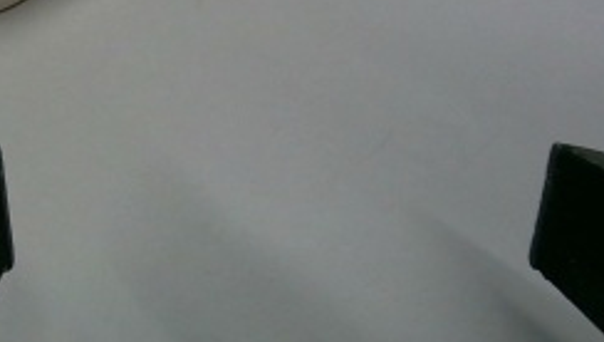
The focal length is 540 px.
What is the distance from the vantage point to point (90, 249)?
4.80 inches

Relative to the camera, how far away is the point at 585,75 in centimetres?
14.4

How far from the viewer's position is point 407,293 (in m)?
0.115

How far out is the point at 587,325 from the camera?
0.112 metres

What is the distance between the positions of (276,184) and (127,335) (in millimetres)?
47

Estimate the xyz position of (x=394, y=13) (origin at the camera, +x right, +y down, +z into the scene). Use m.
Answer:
(0.027, -0.046, 0.159)

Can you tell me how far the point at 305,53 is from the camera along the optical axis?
0.501ft

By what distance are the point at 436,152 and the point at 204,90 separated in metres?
0.062

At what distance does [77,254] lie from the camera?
0.121 metres

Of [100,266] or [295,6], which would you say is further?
[295,6]

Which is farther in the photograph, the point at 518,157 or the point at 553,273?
the point at 518,157

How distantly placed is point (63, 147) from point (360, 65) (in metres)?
0.084

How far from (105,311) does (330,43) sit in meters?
0.093

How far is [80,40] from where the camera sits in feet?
0.525

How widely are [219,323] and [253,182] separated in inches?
1.34

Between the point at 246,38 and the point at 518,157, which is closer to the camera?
the point at 518,157

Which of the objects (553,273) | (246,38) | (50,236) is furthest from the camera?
(246,38)

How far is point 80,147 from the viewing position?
0.138 metres

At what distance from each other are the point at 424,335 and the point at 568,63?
0.082 meters

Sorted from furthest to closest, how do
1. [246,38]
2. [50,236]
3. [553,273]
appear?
[246,38]
[50,236]
[553,273]

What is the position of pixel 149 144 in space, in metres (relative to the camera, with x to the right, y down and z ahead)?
(-0.040, -0.007, 0.137)

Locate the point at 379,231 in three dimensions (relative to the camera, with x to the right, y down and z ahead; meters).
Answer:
(0.016, 0.013, 0.123)

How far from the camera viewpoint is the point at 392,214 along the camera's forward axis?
0.409 feet
